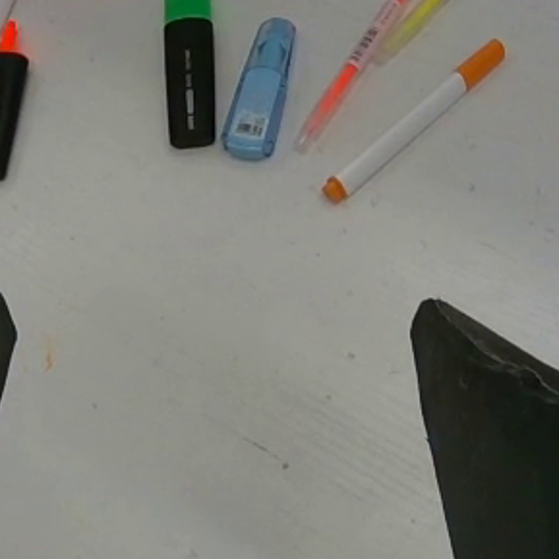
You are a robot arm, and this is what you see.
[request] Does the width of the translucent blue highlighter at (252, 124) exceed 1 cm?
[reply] yes
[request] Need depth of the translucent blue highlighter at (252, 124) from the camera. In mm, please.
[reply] 382
